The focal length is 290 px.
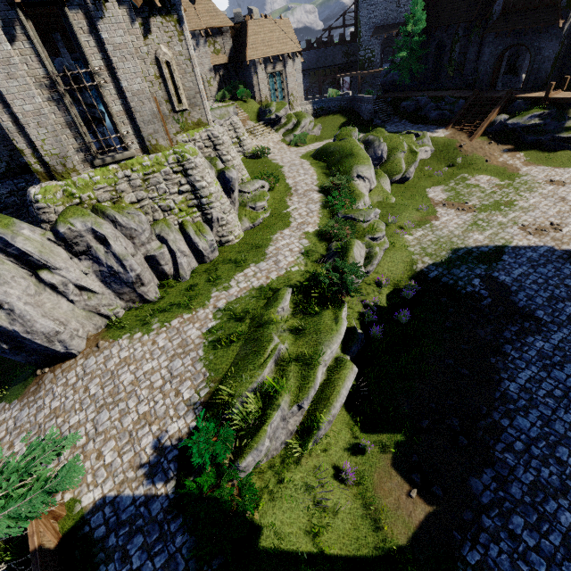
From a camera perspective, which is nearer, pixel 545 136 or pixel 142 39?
pixel 142 39

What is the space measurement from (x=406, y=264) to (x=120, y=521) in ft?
52.1

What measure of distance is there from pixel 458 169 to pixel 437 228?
410 inches

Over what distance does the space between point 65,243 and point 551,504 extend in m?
18.2

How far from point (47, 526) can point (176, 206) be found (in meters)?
12.4

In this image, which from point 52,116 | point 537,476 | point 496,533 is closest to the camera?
point 496,533

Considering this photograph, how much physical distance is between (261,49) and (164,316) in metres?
32.1

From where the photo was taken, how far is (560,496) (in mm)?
7875

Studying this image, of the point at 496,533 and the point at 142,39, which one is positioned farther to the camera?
the point at 142,39

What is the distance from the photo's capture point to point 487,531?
7.59 meters

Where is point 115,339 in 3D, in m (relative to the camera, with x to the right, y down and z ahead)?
(-7.08, 2.25, 11.89)

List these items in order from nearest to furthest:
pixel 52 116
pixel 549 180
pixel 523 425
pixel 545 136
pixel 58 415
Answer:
pixel 523 425
pixel 58 415
pixel 52 116
pixel 549 180
pixel 545 136

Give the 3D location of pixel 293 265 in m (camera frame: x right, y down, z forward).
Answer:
(0.37, -0.98, 13.95)

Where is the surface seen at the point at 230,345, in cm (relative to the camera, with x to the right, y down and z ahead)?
(-203, 223, 1057)

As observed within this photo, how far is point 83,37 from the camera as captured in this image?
34.3 ft

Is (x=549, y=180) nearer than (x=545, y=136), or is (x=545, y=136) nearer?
(x=549, y=180)

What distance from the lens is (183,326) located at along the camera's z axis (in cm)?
1180

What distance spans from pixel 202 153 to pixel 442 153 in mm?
21806

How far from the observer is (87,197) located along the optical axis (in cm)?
1223

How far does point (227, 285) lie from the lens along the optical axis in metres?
13.4

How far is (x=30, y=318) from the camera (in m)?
10.3

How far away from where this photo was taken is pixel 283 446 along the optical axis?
28.7 ft

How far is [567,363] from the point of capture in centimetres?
1074
